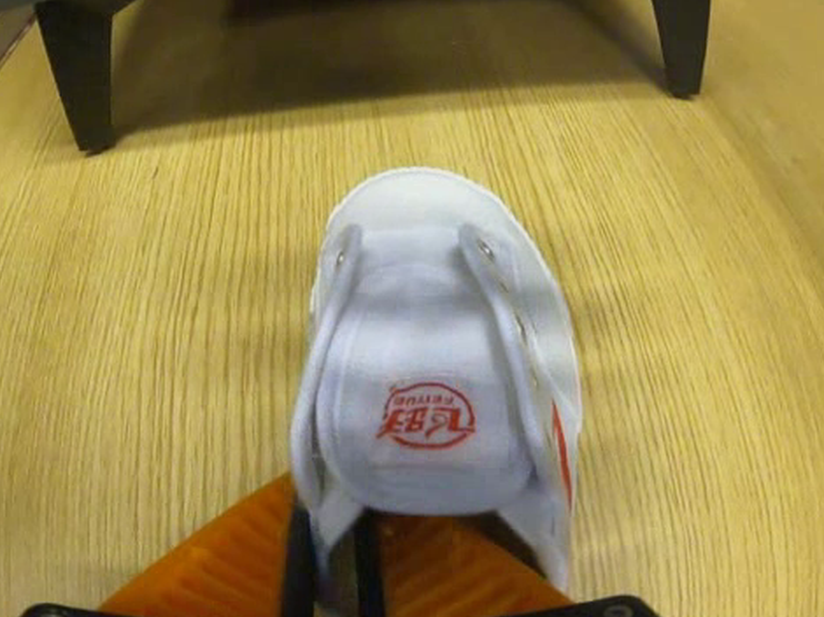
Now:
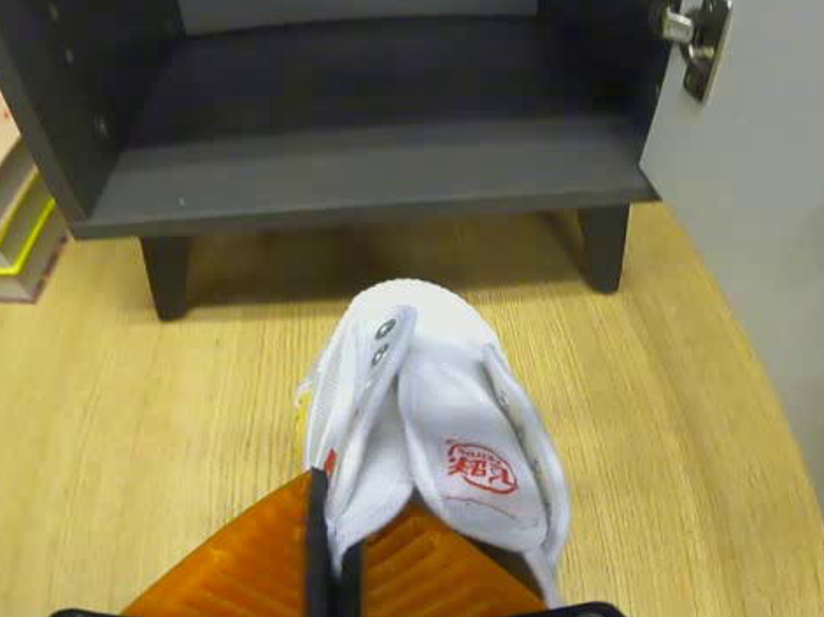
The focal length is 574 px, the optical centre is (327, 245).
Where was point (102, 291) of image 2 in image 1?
[17, 133]
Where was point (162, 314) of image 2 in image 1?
[85, 147]
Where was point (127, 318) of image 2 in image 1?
[42, 158]
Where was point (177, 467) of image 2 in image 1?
[92, 354]
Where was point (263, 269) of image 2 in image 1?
[221, 83]
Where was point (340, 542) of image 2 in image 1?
on the gripper
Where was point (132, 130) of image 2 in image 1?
out of view
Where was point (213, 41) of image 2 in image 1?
out of view
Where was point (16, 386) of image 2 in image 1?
out of view
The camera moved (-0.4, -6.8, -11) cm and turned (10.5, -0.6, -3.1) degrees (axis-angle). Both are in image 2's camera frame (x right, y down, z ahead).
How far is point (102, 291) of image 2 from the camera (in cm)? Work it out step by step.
In image 1: (17, 133)
Lens distortion: too large to triangulate
Depth ≈ 41.8 cm
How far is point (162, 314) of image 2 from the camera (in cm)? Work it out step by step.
In image 1: (85, 147)
Lens distortion: too large to triangulate
Depth ≈ 38.4 cm
